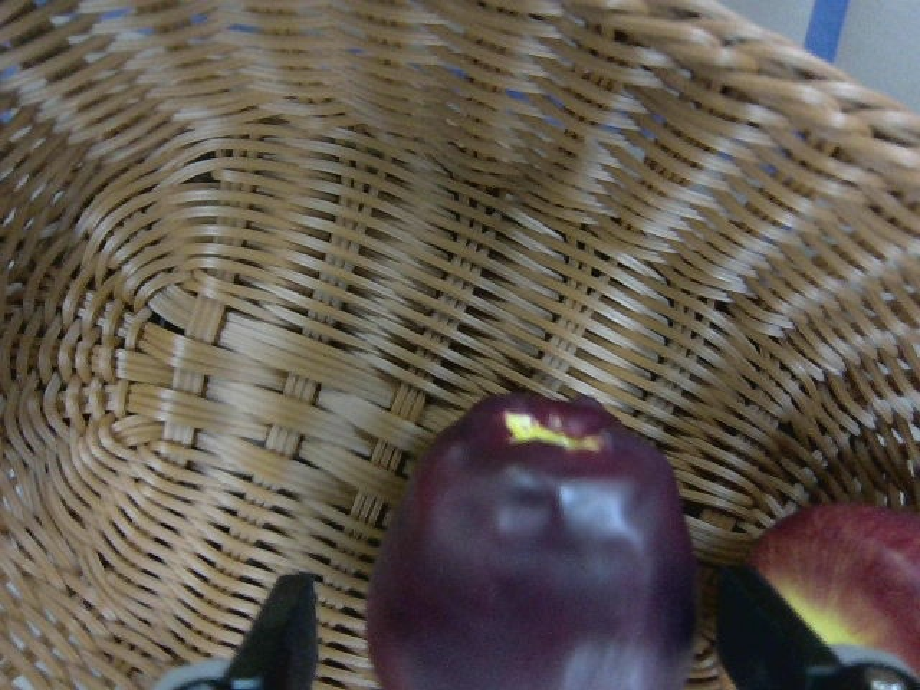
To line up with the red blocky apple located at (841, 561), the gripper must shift right.
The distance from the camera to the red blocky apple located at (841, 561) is sixteen centimetres.
